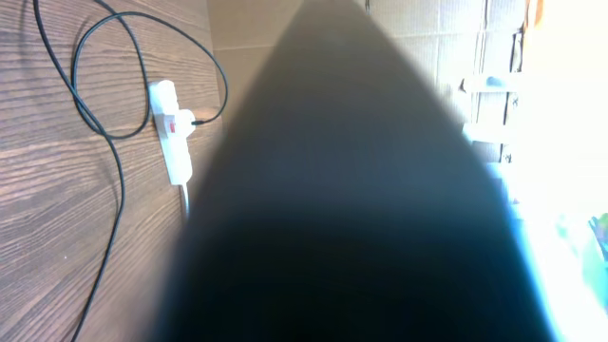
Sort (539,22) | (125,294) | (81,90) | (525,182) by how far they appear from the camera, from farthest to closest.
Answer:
(525,182)
(539,22)
(125,294)
(81,90)

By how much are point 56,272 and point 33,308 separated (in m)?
0.04

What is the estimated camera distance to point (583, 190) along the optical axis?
922mm

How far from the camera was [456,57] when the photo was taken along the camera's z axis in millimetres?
846

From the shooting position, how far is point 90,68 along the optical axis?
1.412 ft

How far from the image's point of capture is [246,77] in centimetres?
91.5

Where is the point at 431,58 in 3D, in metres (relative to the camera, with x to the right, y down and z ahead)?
(0.352, -0.315, 0.852)

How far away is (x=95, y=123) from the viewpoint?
0.43 m

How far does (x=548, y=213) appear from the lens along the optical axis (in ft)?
3.13

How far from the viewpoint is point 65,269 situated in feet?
1.24

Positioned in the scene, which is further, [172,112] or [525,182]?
[525,182]

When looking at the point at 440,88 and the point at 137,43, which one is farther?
the point at 440,88

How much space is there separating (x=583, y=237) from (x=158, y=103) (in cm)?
126.3

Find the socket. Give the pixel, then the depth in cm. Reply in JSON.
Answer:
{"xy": [171, 133], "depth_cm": 57.6}

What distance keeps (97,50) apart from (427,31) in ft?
2.53

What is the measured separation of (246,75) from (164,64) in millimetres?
319

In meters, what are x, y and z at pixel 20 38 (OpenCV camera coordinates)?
(-0.311, -0.146, 0.335)

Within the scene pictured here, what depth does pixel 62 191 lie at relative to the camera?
1.240ft
